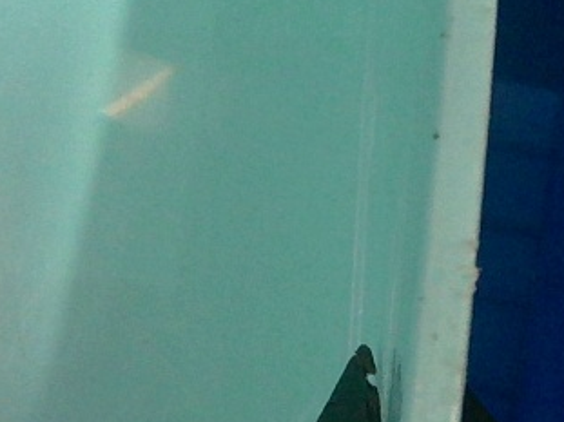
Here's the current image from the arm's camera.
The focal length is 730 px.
Guess how far pixel x=26, y=125 is from the lens. In mm, please.
158 mm
Pixel x=321, y=232 — depth (mm)?
150 mm
Quick one: depth of pixel x=91, y=288 (mm)?
153 mm
Guess how far pixel x=133, y=17 is from the lens. In mm, please.
159 mm
what's the real distance pixel x=173, y=221 to pixel x=231, y=357
In mm, please.
31 mm
How far does pixel x=91, y=288 sit from pixel x=321, y=232 (mm)?
49 mm
What's the depth of pixel x=173, y=221 in this frame (mm)?
153 mm
Need depth of pixel x=227, y=162 from the camera. In mm, please.
154 mm
